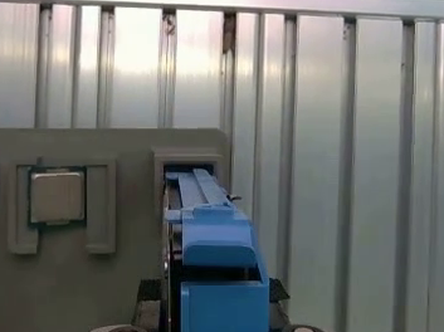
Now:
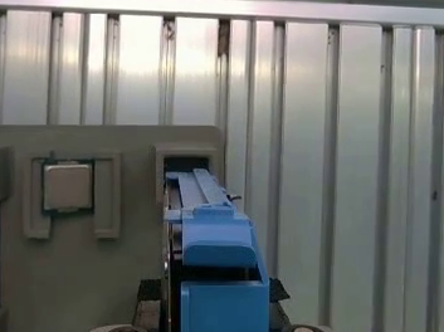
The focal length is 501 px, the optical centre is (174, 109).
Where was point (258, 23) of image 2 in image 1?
[267, 16]
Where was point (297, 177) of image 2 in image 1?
[310, 186]
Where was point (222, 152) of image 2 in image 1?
[227, 159]
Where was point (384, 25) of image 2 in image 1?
[405, 19]
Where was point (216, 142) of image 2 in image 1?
[221, 147]
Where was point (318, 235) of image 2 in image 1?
[333, 250]
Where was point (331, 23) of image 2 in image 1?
[347, 16]
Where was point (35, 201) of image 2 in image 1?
[21, 213]
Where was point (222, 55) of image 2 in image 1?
[227, 52]
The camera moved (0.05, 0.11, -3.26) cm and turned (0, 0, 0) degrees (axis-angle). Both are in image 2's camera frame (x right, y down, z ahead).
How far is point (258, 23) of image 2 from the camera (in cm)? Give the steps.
Match in image 1: (267, 16)
Lens distortion: small
Corrected for the turn = (267, 16) rotated by (0, 0, 0) degrees = (267, 16)
Parallax in x = 267 - 258 = 9 px, too small to triangulate
Depth by eye ≈ 36.2 cm
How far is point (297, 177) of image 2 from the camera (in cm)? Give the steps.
Match in image 1: (310, 186)
Lens distortion: small
Corrected for the turn = (310, 186) rotated by (0, 0, 0) degrees = (310, 186)
Parallax in x = 310 - 297 = 13 px
Pixels from centre = 310 - 174 = 136 px
Depth = (focal length · move right - pixels from centre · move ahead) / parallax = (501 · 0.05 - 136 · (-3.26)) / 13 = (25.05 - (-443.36)) / 13 = 468.41 / 13 = 36.0 cm
